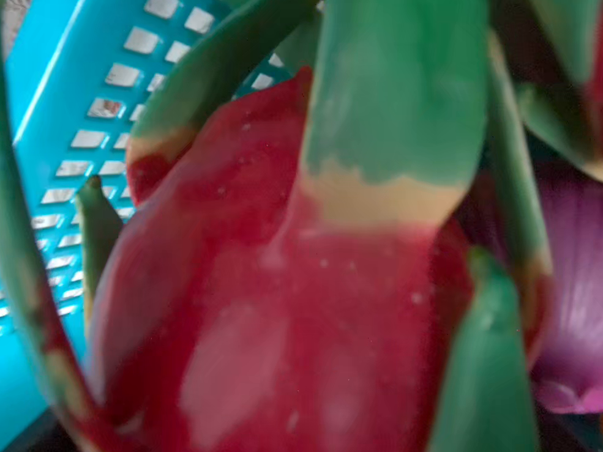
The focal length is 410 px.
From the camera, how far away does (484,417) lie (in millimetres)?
64

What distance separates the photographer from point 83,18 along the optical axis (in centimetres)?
9.4

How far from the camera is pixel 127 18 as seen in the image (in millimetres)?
103

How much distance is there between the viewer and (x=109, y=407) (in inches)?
2.69

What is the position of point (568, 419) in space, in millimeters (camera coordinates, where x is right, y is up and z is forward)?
(80, -53, 134)

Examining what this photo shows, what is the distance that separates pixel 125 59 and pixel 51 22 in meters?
0.021

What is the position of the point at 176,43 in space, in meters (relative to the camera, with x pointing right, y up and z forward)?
(-0.039, 0.054, 0.122)

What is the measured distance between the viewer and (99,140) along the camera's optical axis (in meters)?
0.132

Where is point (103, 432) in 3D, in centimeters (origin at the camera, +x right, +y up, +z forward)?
(-2.8, -2.7, 6.3)

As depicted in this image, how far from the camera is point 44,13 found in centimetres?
9.4

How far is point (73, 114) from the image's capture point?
4.44 inches

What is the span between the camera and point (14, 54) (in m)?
0.099

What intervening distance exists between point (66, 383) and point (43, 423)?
0.025 meters

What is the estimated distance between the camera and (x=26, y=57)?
0.098 m

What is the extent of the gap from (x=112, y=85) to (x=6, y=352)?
11.4cm
